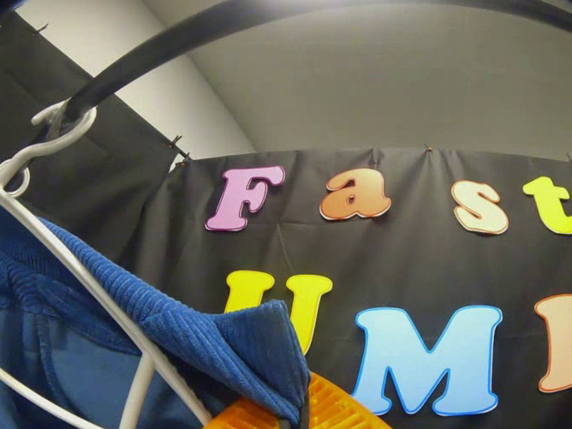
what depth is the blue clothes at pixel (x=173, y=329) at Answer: 9.6 cm
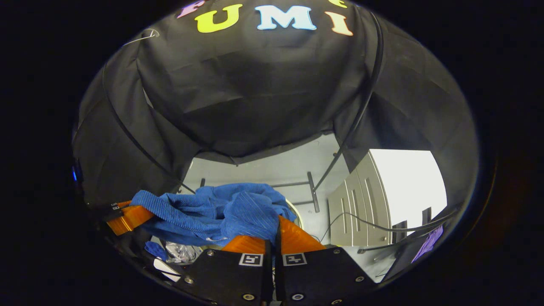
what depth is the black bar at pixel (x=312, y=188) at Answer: 90.9 cm
